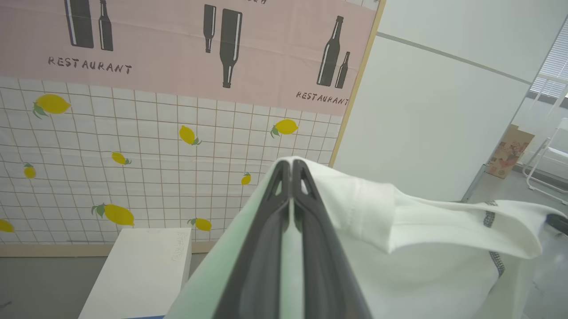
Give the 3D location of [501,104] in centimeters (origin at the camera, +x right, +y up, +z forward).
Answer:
(109.8, 23.4, 104.8)

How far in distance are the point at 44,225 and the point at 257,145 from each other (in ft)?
2.248

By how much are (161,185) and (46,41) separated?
0.422m

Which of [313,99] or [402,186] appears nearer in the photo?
[313,99]

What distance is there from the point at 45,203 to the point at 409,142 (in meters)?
1.348

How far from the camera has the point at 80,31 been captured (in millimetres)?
444

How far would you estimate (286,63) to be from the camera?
0.575m

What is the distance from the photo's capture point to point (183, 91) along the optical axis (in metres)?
0.549

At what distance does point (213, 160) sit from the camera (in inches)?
25.72

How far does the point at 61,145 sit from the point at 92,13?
1.103 feet

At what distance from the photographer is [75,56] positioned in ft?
1.514

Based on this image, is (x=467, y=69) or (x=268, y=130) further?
(x=467, y=69)

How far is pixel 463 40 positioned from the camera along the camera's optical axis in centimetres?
83.8

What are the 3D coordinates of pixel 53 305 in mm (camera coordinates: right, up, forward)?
(-658, -447, 579)

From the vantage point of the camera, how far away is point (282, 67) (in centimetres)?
57.7

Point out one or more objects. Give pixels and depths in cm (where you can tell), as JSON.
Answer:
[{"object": "lemon-patterned screen", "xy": [133, 145], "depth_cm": 57.9}, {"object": "garment", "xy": [399, 239]}, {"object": "white box", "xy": [137, 274], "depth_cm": 57.8}]

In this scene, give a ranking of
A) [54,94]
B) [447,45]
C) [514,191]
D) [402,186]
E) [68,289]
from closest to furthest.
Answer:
[54,94], [68,289], [447,45], [402,186], [514,191]

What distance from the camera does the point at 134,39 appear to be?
475mm
